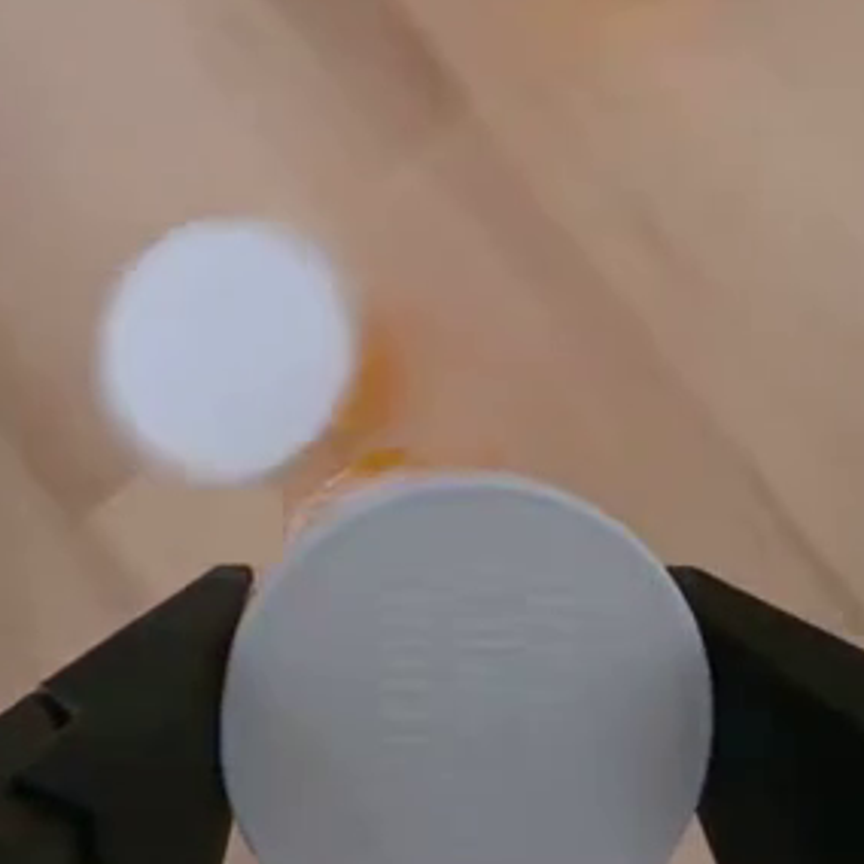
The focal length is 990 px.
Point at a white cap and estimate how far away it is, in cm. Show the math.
Position in the image: (229, 354)
Opposite edges: (135, 441), (322, 254)
Size in pixels = √((322 - 135)² + (441 - 254)²) = 264 px
True size ≈ 4.5 cm
Depth = focal length × true size / size in pixels = 990 × 4.5 / 264 = 16.9 cm
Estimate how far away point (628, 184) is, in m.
0.22
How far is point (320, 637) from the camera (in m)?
0.09
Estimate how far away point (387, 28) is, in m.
0.23
